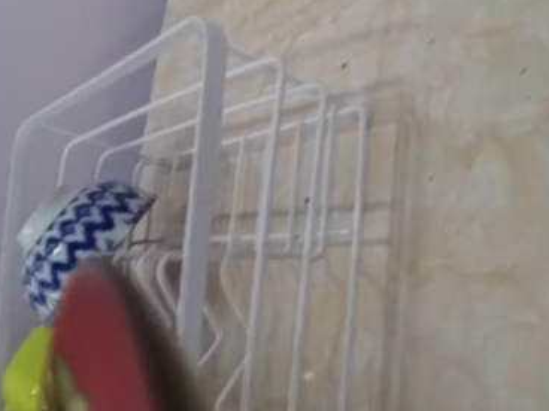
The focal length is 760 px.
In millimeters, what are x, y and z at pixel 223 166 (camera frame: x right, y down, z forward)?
(-35, -27, 520)

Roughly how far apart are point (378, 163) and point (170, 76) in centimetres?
28.4

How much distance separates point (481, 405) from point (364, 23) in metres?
0.213

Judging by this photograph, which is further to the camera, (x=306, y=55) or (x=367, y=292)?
(x=306, y=55)

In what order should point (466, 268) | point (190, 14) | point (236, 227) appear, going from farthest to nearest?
point (190, 14) → point (236, 227) → point (466, 268)

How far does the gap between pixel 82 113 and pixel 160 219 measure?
138 mm

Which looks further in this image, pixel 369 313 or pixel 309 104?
pixel 309 104

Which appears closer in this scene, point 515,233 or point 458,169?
point 515,233

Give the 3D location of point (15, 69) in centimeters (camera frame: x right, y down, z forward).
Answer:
(-22.1, -11.8, 62.9)

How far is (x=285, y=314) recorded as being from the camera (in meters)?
0.433

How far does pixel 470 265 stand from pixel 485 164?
0.145 feet

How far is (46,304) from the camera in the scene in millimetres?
465

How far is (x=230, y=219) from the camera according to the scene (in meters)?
0.493

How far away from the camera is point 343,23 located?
426 millimetres

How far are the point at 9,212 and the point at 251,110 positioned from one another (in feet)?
0.825

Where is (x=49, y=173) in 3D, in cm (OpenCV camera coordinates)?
(-19.5, -2.8, 64.6)

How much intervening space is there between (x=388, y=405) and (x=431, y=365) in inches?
1.35

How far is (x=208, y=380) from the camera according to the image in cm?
49.7

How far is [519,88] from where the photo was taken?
312 millimetres

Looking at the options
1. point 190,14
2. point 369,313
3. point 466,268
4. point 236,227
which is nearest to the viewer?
point 466,268

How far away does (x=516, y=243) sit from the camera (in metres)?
0.303

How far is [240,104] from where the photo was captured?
0.511 metres

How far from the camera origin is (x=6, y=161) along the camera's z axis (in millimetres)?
630
